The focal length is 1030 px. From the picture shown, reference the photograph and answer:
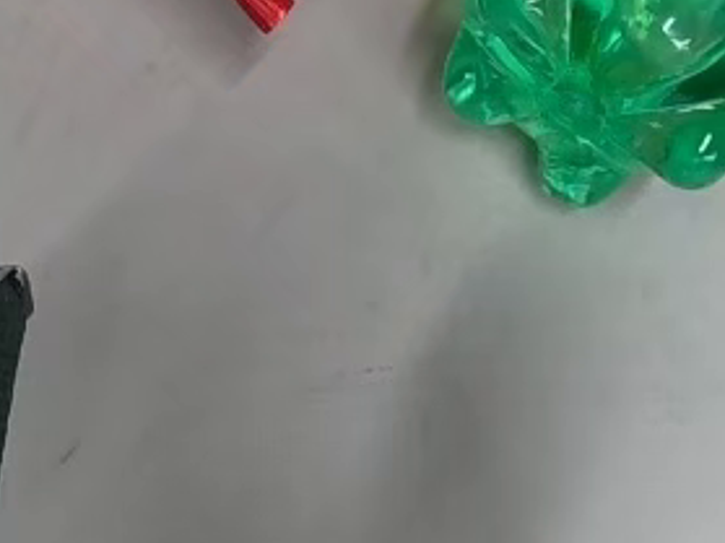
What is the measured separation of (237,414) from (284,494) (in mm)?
13

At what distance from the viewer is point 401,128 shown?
18.5cm

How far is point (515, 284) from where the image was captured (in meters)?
0.18

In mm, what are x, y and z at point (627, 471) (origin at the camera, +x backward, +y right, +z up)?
(-166, 41, -31)

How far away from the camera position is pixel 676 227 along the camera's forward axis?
194mm

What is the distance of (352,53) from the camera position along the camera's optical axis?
0.19 m

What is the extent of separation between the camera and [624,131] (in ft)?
0.59

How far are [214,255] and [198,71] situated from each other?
36mm

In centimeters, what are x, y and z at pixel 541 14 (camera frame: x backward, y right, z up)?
(-17.4, 3.0, 4.4)

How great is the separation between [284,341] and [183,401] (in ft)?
0.06

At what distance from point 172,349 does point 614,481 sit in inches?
2.82

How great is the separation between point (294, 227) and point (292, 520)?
1.89 inches

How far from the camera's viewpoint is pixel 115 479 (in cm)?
14.1

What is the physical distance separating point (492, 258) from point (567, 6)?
0.04 m

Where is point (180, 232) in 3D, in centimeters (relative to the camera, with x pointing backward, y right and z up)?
(-16.1, -2.9, 0.6)

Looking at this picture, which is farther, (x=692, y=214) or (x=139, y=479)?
(x=692, y=214)

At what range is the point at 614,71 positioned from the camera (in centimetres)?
17.4

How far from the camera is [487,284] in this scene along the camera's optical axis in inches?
6.91

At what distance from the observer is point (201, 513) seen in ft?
0.47
